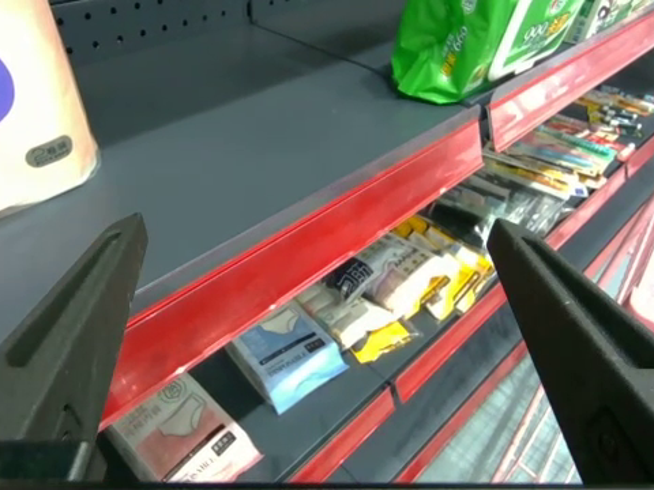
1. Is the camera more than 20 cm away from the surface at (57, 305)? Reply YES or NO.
NO
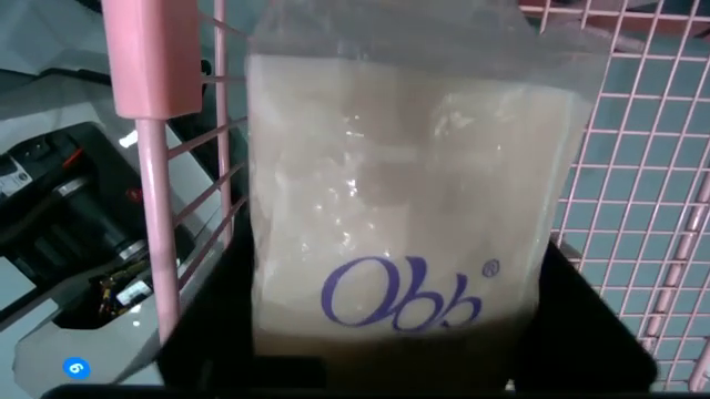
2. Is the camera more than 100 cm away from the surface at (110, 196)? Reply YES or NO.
NO
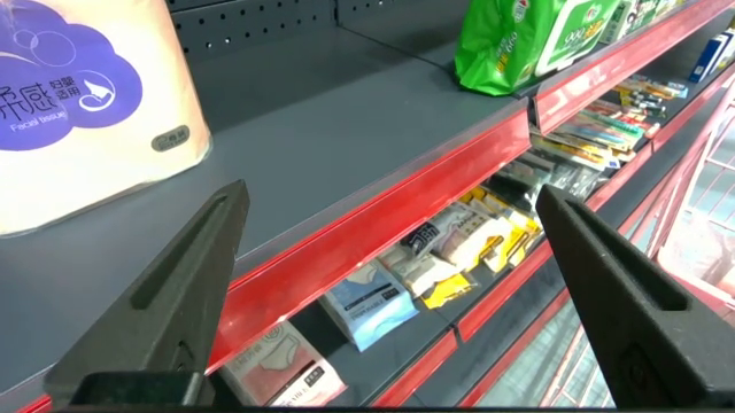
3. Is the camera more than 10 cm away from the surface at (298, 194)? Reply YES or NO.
YES
